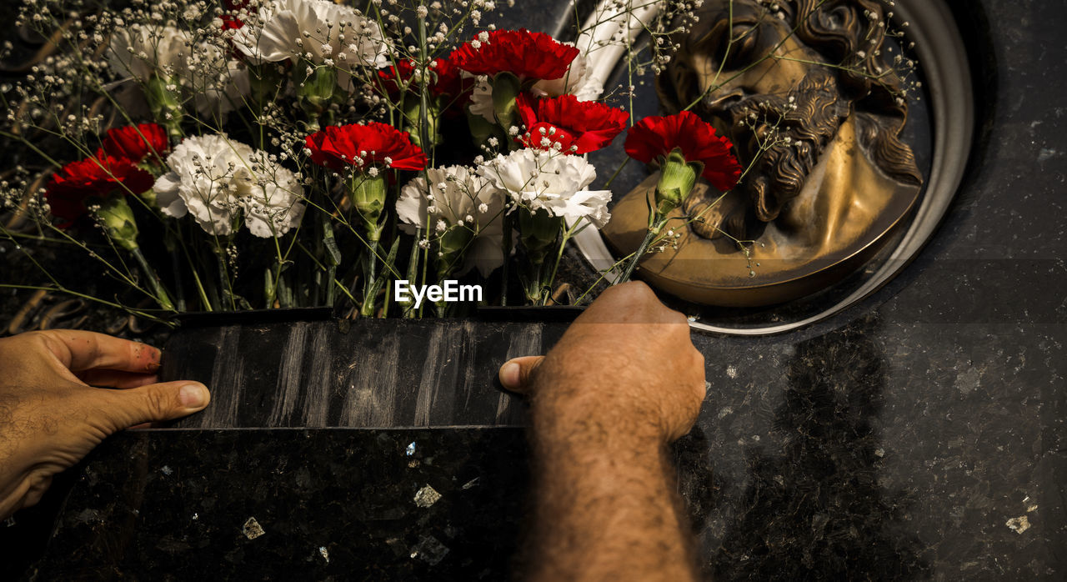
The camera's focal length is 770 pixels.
From end to end, how long is the red carnation at (515, 54)? Answer in cm. Answer: The true length of the red carnation at (515, 54), not its pixel size, is 6.8 cm.
